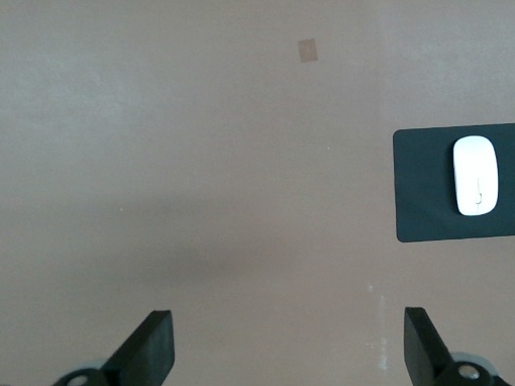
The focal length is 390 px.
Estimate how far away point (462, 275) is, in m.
0.569
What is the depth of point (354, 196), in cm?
55.6
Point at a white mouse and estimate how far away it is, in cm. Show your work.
Position in the image: (475, 156)
Endpoints: (472, 135), (479, 215)
Size in pixels = √((479 - 472)² + (215 - 135)²) = 80 px
Physical size ≈ 11.1 cm
Distance from the camera = focal length · physical size / size in pixels = 390 · 11.1 / 80 = 54.1 cm
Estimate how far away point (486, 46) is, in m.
0.535
